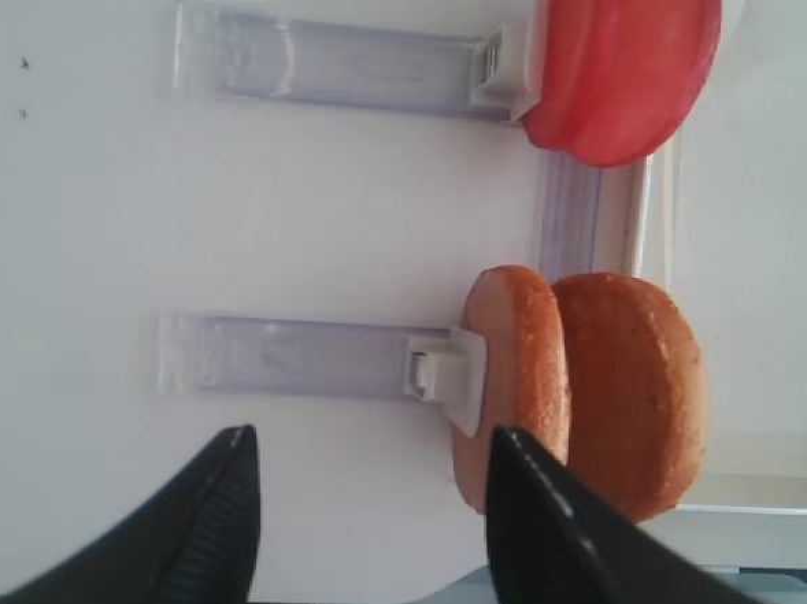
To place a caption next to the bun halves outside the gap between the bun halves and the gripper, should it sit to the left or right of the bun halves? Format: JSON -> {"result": "right"}
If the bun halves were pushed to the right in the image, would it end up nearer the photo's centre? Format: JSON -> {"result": "no"}
